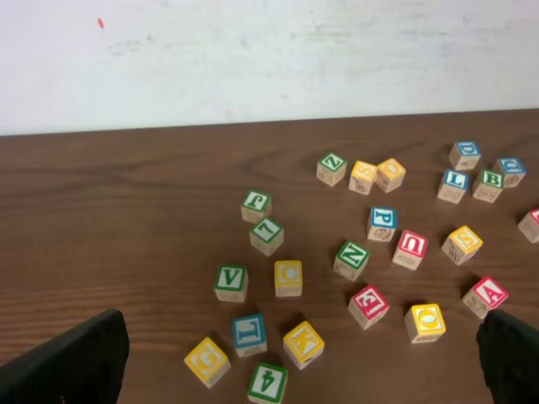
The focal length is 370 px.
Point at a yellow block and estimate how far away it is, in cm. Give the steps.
Pixel: (206, 358)
Edges: (194, 348), (217, 370)
Span in pixels = √((217 - 194)² + (370 - 348)²) = 32 px
Real span ≈ 3.0 cm
Depth = focal length × real span / span in pixels = 370 × 3.0 / 32 = 34.7 cm
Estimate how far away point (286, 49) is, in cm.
50.6
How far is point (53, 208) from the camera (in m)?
0.479
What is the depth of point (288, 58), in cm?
51.7
